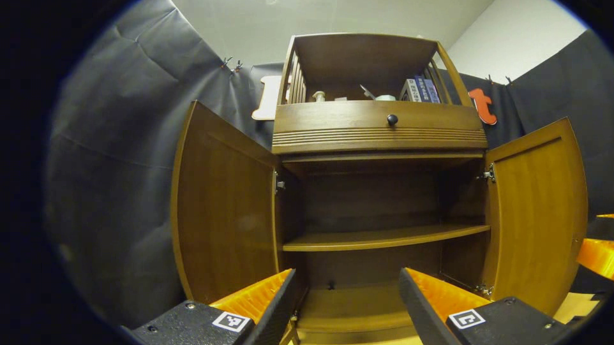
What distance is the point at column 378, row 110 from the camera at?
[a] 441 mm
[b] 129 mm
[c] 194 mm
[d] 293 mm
a
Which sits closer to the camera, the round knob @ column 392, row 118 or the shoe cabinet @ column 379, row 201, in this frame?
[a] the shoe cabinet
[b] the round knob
b
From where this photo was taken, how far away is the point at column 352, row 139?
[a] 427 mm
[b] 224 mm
a
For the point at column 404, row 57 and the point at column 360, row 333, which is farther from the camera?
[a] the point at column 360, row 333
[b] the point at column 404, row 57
b
